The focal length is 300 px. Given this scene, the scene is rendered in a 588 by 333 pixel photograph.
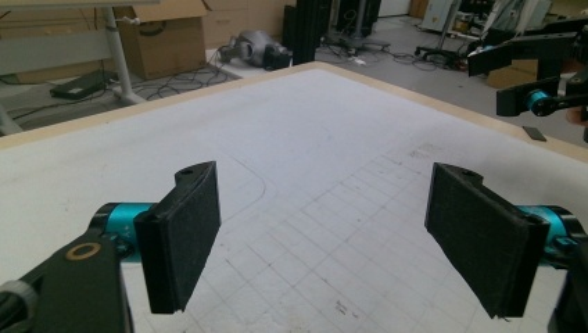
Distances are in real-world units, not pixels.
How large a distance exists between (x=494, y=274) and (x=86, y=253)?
0.091 meters

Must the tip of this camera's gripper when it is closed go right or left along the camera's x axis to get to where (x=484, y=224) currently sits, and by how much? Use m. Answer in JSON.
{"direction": "right", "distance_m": 0.038}

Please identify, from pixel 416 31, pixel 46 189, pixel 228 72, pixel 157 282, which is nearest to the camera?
pixel 157 282

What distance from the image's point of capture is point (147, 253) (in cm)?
6.8

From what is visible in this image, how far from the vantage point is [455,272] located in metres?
0.224

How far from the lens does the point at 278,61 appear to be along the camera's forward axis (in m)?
2.368

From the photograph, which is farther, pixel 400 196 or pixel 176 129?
pixel 176 129

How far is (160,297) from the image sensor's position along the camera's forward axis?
71 millimetres

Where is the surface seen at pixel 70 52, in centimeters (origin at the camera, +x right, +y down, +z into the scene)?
(-115.5, -58.9, 153.7)

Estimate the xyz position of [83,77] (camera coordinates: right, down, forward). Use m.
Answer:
(-1.427, -0.606, 2.025)

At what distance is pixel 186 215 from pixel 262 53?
255.0 cm

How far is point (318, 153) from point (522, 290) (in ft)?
0.932

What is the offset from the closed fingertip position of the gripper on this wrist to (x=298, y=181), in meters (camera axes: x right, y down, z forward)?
(-0.005, 0.007, 0.188)

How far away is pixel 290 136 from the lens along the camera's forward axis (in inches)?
14.70

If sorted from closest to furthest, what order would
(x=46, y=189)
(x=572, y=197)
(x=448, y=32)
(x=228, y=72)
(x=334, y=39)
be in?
(x=46, y=189), (x=572, y=197), (x=228, y=72), (x=334, y=39), (x=448, y=32)

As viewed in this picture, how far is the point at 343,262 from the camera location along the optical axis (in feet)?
0.734

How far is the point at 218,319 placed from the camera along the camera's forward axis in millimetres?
182

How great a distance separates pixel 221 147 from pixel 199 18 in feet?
7.536

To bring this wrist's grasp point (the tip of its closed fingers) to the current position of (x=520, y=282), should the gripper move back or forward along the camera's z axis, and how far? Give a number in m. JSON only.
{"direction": "back", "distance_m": 0.048}

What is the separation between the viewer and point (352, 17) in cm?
347.6

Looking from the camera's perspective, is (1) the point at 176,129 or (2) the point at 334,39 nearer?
(1) the point at 176,129

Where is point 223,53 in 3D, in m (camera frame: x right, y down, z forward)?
(-0.596, -0.957, 2.543)

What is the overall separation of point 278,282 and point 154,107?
32.6 cm

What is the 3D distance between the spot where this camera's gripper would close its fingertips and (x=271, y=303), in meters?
0.117

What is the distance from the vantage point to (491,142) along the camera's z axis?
40.4cm

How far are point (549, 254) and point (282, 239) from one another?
7.31 inches

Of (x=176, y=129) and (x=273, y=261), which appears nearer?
(x=273, y=261)
